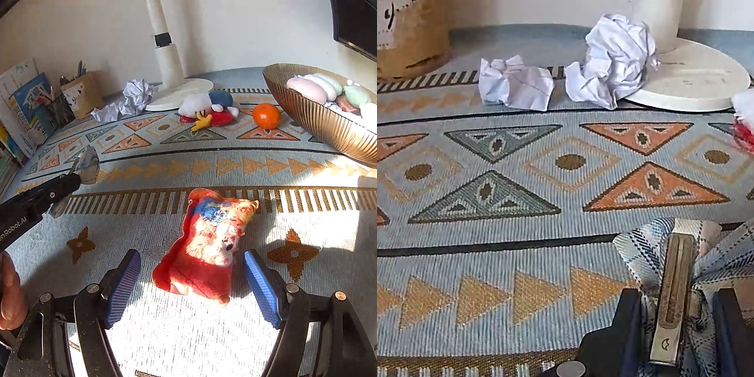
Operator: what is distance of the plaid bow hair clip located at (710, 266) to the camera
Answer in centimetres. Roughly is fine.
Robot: 12
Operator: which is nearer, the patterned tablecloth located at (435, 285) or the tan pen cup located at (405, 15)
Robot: patterned tablecloth
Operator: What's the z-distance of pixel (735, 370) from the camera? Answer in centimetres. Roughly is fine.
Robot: 7
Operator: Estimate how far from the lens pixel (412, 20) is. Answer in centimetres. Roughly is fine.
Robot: 31
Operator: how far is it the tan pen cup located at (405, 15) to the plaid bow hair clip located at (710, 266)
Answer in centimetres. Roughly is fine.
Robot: 33
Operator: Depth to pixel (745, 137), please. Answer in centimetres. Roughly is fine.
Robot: 25
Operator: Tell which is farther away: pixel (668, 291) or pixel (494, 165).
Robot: pixel (494, 165)
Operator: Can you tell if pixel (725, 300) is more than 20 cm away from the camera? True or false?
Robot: False
